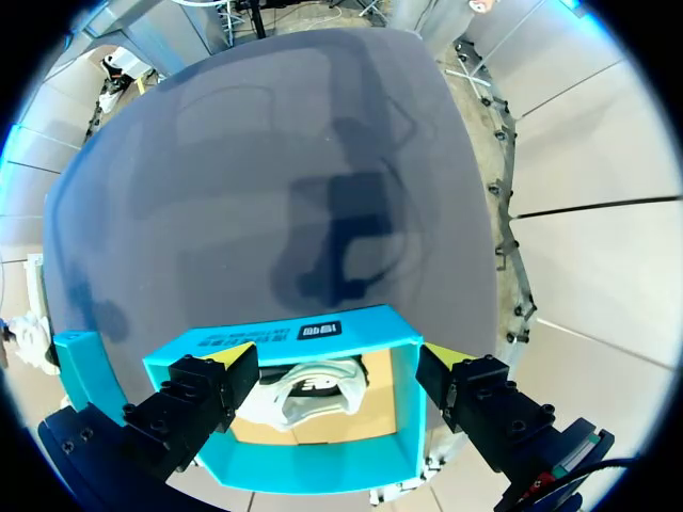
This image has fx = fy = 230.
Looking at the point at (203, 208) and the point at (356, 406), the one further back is the point at (203, 208).
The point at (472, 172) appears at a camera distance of 356 mm.
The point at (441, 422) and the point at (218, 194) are 654 mm apart.
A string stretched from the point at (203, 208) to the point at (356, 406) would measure 393 mm.
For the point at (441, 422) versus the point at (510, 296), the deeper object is the point at (510, 296).
